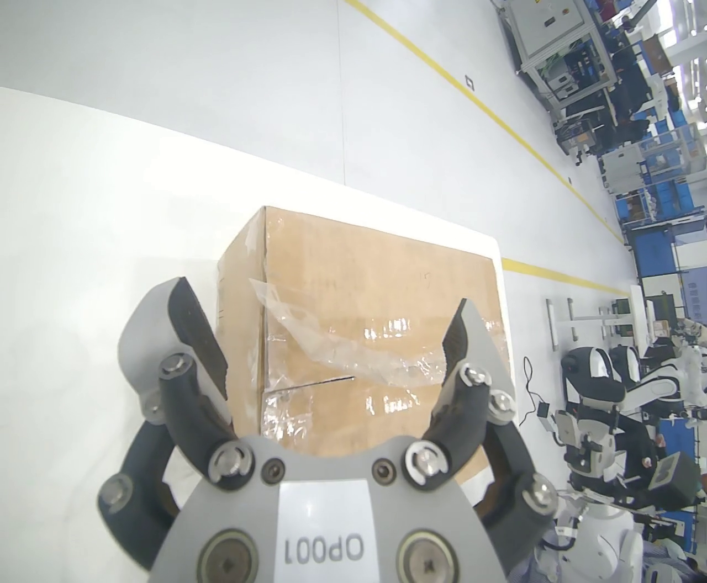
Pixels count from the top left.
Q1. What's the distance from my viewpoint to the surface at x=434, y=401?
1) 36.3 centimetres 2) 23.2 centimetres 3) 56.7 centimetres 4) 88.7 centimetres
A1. 2

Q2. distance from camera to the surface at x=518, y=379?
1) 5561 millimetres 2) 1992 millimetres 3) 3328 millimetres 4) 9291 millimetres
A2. 2

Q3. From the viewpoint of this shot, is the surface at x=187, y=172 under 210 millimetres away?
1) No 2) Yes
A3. 1

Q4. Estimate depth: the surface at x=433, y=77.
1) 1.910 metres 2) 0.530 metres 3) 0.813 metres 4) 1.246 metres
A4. 1

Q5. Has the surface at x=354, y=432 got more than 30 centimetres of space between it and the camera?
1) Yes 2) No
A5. 2

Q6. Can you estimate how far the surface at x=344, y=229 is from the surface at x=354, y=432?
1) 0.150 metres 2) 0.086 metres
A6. 1

